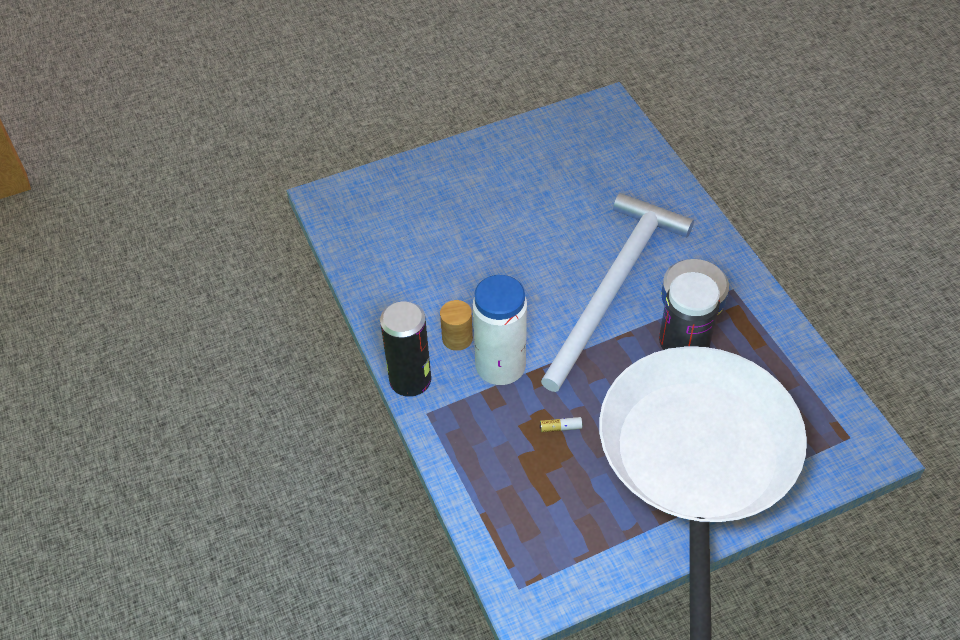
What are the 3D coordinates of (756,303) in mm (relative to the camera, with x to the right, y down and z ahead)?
(365, -22, 1488)

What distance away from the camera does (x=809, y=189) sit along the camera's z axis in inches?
103.85

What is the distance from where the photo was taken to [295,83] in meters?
2.904

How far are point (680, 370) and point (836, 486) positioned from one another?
9.00 inches

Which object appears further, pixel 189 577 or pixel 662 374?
pixel 189 577

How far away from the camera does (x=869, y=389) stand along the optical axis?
2297 mm

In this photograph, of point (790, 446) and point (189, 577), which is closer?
point (790, 446)

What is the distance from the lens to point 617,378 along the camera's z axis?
136.6 centimetres

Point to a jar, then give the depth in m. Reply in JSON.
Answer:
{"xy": [500, 329], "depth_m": 1.319}

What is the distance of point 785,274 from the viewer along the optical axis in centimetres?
248.4

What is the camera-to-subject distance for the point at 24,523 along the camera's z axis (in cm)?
215.5

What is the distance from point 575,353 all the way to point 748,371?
0.213 m

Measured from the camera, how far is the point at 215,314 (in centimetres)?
245.2

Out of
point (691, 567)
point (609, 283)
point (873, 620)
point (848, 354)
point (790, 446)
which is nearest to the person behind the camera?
point (691, 567)

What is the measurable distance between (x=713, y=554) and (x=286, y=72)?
2039 millimetres

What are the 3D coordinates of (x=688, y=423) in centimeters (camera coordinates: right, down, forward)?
(25.4, 12.6, 137.3)

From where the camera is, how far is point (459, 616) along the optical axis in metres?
2.023

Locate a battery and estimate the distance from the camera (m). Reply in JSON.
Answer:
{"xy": [561, 424], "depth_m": 1.365}

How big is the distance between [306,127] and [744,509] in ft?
5.963
